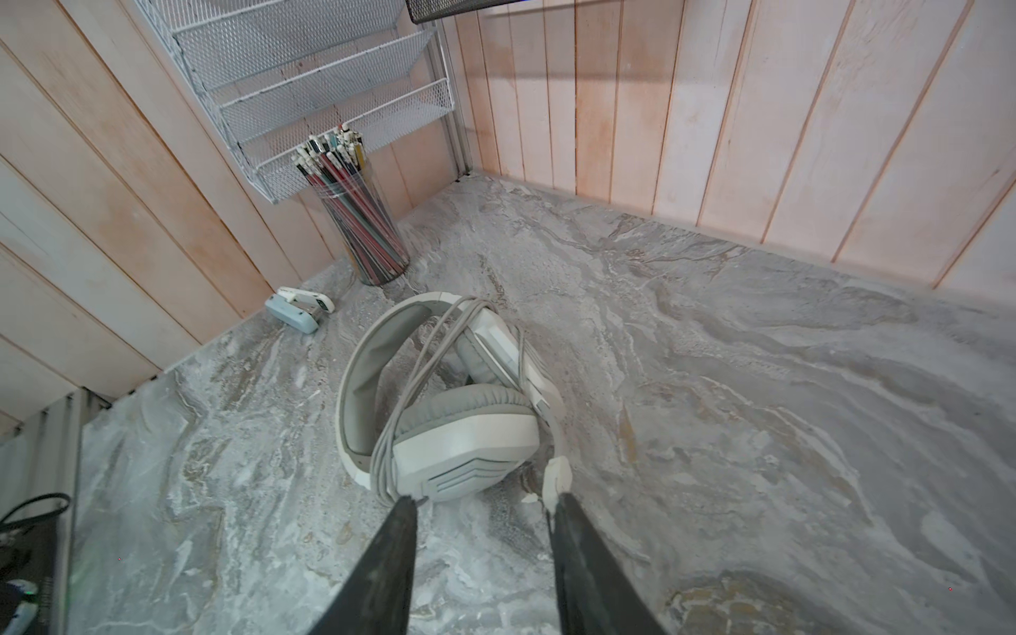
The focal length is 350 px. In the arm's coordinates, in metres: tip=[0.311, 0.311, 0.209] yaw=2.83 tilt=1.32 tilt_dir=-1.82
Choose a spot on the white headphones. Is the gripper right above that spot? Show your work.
White headphones: at (466, 445)
Where the gripper would land: below the picture
Error right in the picture ~ -0.029 m
Error up in the picture ~ 0.073 m
Picture right, in the arm's axes = (cos(yaw), sin(yaw)) = (cos(2.83), sin(2.83)) = (-0.952, 0.307)
Picture up, in the arm's axes = (-sin(yaw), cos(yaw)) = (-0.307, -0.952)
Move = error right * picture right + error up * picture up = -0.029 * (-0.952, 0.307) + 0.073 * (-0.307, -0.952) = (0.005, -0.078) m
New position = tip + move = (0.311, 0.311) + (0.005, -0.078) = (0.316, 0.233) m
Length of the move = sqrt(0.005**2 + (-0.078)**2) = 0.078 m
Lined up (within 0.02 m)? 0.078 >= 0.02, so no
